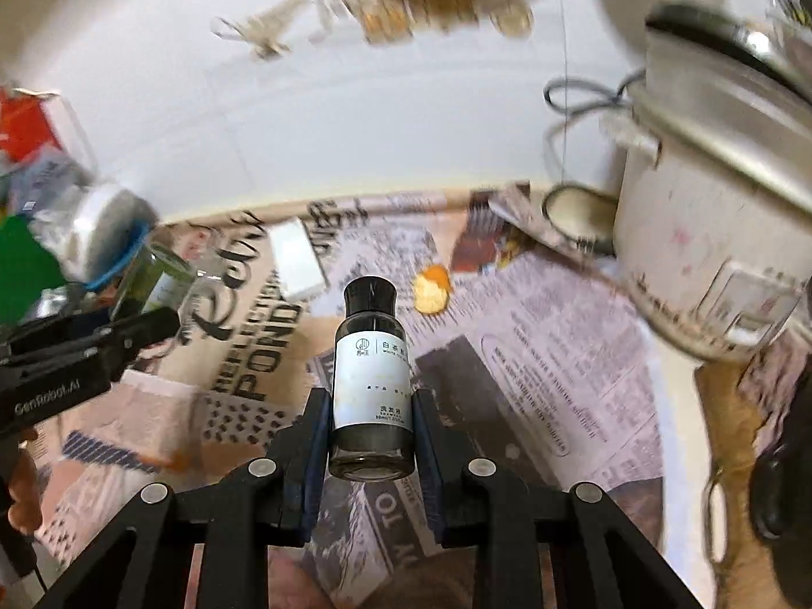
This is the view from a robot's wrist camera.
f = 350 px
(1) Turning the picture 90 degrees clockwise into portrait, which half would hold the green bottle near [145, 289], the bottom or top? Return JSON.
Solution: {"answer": "top"}
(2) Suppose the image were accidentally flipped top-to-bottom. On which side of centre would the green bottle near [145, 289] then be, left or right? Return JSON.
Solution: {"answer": "left"}
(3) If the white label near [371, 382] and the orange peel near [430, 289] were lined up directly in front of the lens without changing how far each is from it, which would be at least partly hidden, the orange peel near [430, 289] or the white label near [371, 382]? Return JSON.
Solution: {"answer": "the orange peel"}
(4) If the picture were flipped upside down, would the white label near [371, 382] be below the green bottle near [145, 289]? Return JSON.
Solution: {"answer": "no"}
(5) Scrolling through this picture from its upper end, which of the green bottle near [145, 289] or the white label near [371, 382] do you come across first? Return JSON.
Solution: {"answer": "the green bottle"}
